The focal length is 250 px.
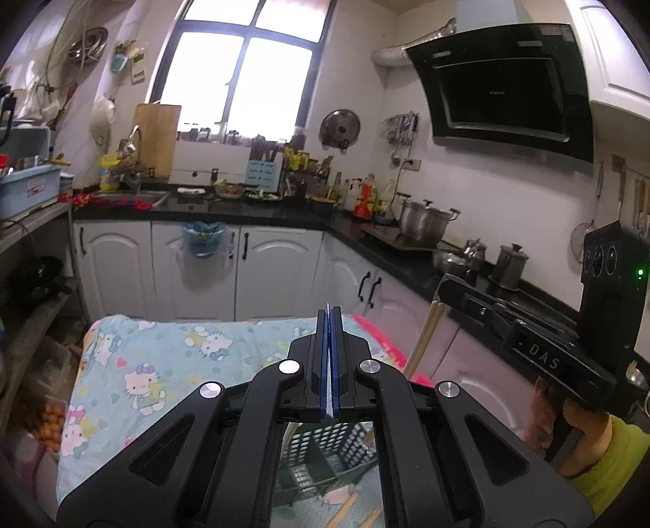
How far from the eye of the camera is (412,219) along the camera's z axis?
100.3cm

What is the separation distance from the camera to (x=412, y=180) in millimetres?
1432

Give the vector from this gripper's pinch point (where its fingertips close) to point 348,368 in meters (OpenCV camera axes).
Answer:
(0.008, 0.003, -0.051)

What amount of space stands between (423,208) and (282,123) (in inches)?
45.49

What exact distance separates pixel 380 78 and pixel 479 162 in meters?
1.126

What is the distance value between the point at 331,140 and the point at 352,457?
1.726 meters

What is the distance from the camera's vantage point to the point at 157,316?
1.020 metres

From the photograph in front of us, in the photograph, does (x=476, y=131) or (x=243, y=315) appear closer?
(x=476, y=131)

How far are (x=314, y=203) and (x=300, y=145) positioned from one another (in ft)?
1.589

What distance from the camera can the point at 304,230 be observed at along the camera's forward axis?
119.0 cm

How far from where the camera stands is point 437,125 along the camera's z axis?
3.579 feet

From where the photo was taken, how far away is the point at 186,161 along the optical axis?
1.287m

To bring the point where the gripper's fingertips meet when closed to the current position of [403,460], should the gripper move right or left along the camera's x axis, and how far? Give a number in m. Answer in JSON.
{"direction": "right", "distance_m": 0.018}

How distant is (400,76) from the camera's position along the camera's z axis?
1.449 meters

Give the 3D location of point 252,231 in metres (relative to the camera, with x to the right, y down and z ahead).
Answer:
(-0.323, -0.121, 1.081)

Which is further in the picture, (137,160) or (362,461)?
(137,160)

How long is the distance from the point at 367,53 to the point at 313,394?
2.171m

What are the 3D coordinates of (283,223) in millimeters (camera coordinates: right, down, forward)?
(-188, -162, 1136)

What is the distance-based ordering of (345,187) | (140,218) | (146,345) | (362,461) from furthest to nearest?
(345,187) → (140,218) → (146,345) → (362,461)

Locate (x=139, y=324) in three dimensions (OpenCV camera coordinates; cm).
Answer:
(-46.0, 16.3, 48.1)

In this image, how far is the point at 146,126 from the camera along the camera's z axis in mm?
1041

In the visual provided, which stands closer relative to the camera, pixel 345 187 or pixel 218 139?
pixel 218 139

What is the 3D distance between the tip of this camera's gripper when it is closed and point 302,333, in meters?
0.529

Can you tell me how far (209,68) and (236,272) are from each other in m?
1.393

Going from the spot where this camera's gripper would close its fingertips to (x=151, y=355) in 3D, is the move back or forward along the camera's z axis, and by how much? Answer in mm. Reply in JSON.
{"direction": "forward", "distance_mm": 284}

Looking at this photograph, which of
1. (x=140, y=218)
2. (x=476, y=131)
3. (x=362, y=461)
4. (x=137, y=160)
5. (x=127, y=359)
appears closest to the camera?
(x=362, y=461)

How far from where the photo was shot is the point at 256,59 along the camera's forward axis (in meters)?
1.282
